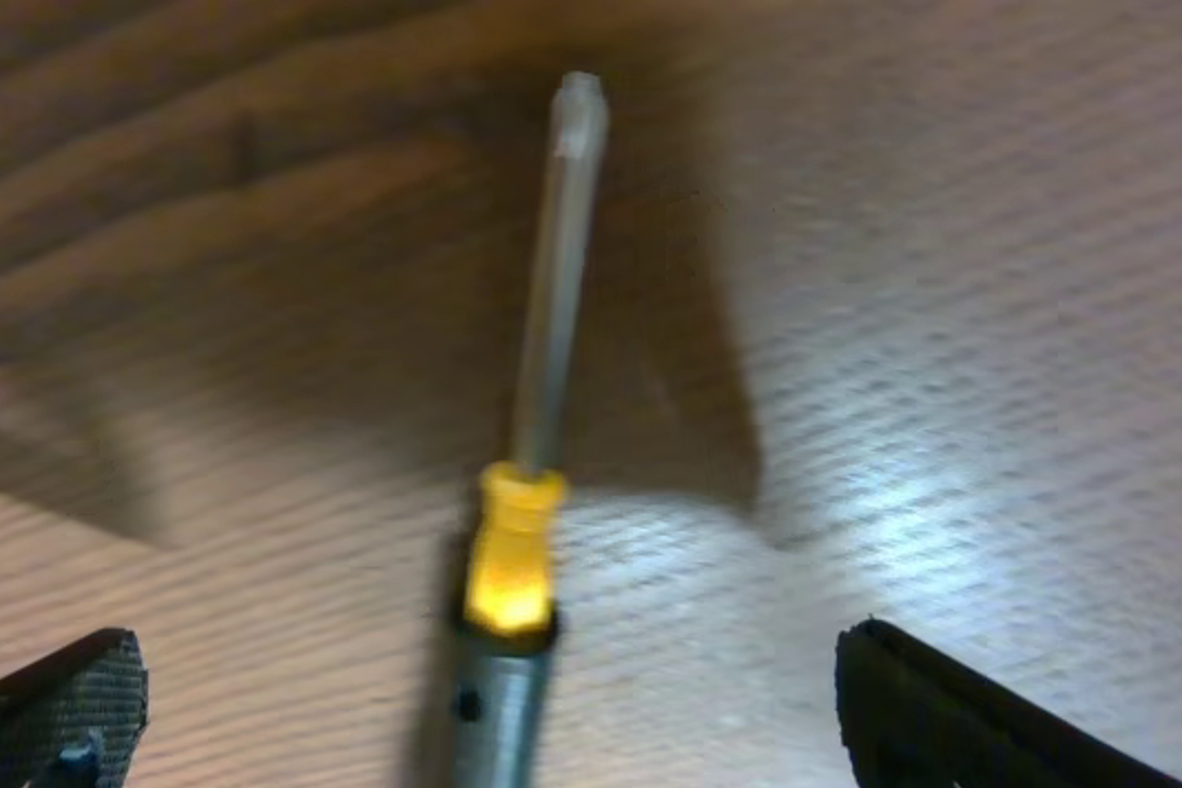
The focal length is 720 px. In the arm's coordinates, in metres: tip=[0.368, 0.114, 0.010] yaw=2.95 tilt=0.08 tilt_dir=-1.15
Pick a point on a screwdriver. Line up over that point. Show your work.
Screwdriver: pixel (503, 618)
Spot straight below the gripper: (496, 575)
Offset right in the image ≈ 0.001 m
Offset up in the image ≈ -0.008 m
Image right, in the arm's axes = (cos(yaw), sin(yaw)) = (cos(2.95), sin(2.95)) = (-0.982, 0.190)
Image up, in the arm's axes = (-sin(yaw), cos(yaw)) = (-0.190, -0.982)
Move = offset right · image right + offset up · image up = 0.001 · (-0.982, 0.190) + (-0.008) · (-0.190, -0.982) = (0.001, 0.008) m
Goal = tip + move = (0.368, 0.114) + (0.001, 0.008) = (0.369, 0.122) m
Distance to move = √(0.001² + 0.008²) = 0.008 m
Lined up before the move (within 0.02 m)? 0.008 < 0.02, so yes
